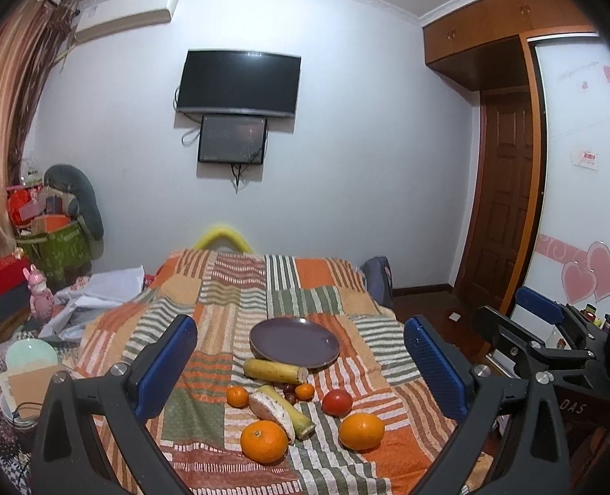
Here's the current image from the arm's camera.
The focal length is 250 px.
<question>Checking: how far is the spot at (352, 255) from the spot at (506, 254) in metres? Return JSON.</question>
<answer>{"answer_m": 1.34}</answer>
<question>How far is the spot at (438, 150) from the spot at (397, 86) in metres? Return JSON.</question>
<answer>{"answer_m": 0.63}</answer>
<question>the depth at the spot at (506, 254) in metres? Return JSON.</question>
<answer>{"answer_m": 1.56}</answer>
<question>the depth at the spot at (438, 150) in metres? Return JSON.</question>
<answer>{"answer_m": 1.75}</answer>
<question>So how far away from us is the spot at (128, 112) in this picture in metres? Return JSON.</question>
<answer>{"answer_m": 1.12}</answer>
